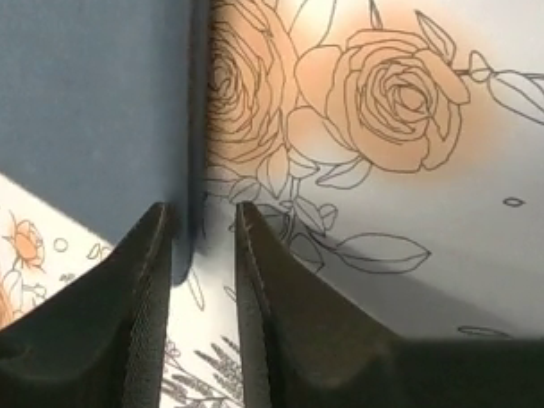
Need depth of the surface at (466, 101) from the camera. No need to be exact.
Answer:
about 5 inches
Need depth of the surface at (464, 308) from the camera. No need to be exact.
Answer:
about 5 inches
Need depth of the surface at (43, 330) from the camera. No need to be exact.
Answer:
about 3 inches
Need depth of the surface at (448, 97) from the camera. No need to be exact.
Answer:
about 5 inches
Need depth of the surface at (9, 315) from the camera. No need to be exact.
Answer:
about 10 inches
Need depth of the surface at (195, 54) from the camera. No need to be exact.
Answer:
about 6 inches
